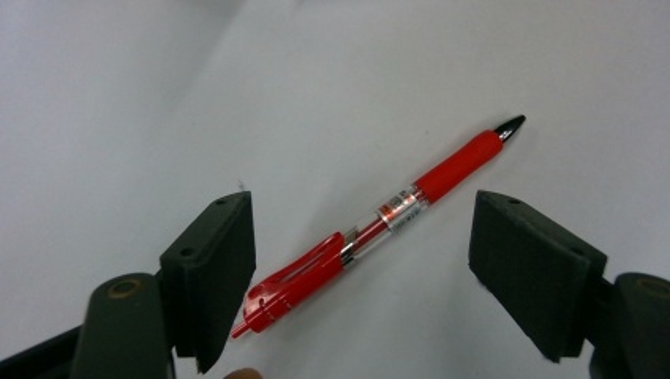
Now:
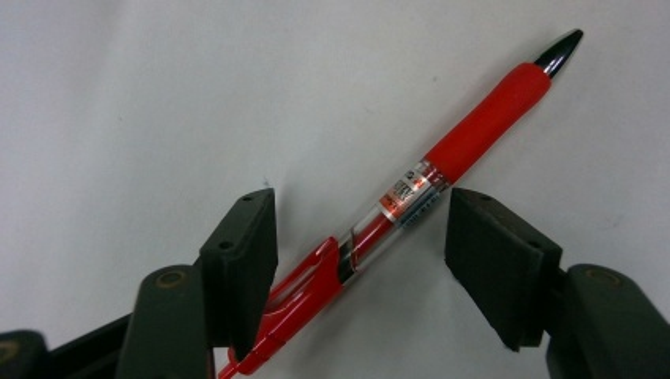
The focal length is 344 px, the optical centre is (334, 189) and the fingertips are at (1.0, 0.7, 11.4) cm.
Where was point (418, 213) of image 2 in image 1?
[405, 220]
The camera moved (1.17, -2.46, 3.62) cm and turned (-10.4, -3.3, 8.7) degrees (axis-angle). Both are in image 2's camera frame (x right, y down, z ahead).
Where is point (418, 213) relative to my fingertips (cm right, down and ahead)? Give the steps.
In image 1: (405, 220)
Lens distortion: small
Without the rotation = (405, 220) rotated by (10.4, 3.3, -8.7) degrees = (425, 145)
Disparity in y = 145 - 213 = -68 px
Pixels from centre = 145 - 189 = -44 px
Depth = (focal length × move down - pixels from centre × move ahead) / disparity = (344 × (-2.46) - (-44) × 3.62) / (-68) = (-846.24 - (-159.28)) / (-68) = -686.96 / (-68) = 10.1 cm
Right of the camera = (x - centre x) × depth / focal length = (418 - 334) × 10.1 / 344 = 2.5 cm
Down from the camera = (y - centre y) × depth / focal length = (213 - 189) × 10.1 / 344 = 0.7 cm
Offset = (right, down, depth) - fingertips = (2.5, 0.7, 10.1) - (1.0, 0.7, 11.4) = (1.5, 0.0, -1.3) cm
Is that point where the fingertips would close? yes
